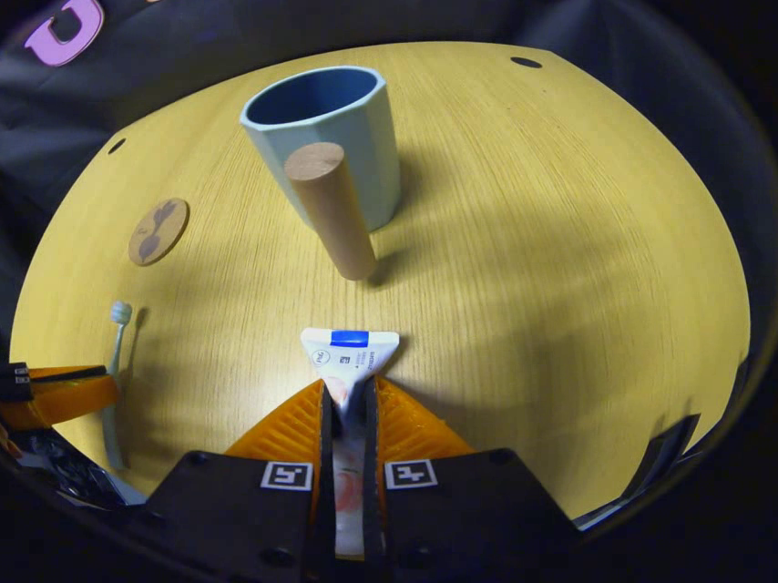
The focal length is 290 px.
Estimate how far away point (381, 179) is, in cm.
15.0
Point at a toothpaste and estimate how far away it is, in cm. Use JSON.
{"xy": [352, 353], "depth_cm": 13.8}
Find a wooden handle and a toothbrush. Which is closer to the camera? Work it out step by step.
Wooden handle: pixel (315, 165), depth ≈ 8.8 cm
Toothbrush: pixel (120, 311), depth ≈ 17.1 cm
Depths: 8.8 < 17.1
Closer to the camera: wooden handle
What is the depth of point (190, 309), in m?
0.186
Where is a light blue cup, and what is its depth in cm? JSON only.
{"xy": [327, 106], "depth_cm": 15.7}
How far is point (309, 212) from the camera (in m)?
0.106
